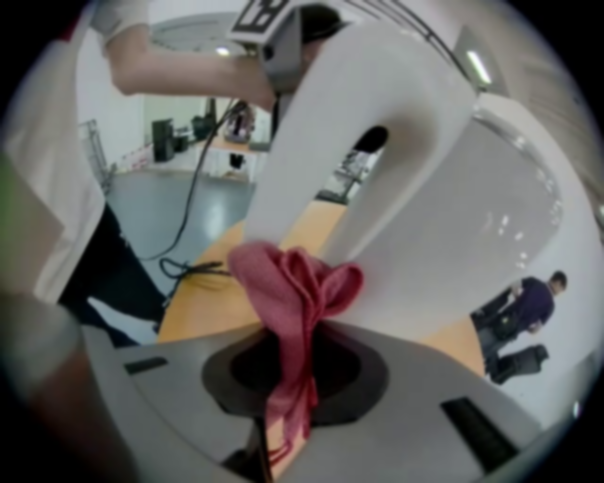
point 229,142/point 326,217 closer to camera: point 326,217
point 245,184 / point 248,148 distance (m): 0.64
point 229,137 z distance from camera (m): 2.03
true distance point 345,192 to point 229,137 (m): 2.44
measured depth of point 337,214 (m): 0.46
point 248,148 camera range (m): 1.98
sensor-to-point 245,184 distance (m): 2.02
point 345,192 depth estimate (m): 2.69
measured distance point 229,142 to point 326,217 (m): 2.73
